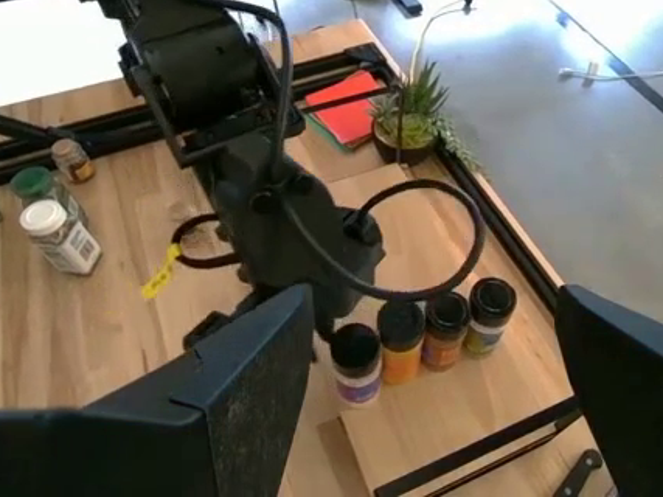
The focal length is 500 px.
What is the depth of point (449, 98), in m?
2.144
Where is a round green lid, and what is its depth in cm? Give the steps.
Location: (33, 179)
Opposite edges: (10, 183), (52, 183)
Apparent size = 52 - 10 = 42 px
True size ≈ 5.0 cm
Depth = focal length × true size / apparent size = 500 × 5.0 / 42 = 59.5 cm
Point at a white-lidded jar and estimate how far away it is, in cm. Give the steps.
Location: (67, 246)
Opposite edges: (31, 205), (91, 270)
Apparent size = √((91 - 31)² + (270 - 205)²) = 88 px
True size ≈ 10.9 cm
Depth = focal length × true size / apparent size = 500 × 10.9 / 88 = 61.9 cm
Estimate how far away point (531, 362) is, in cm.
59.8
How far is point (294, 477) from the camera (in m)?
0.518
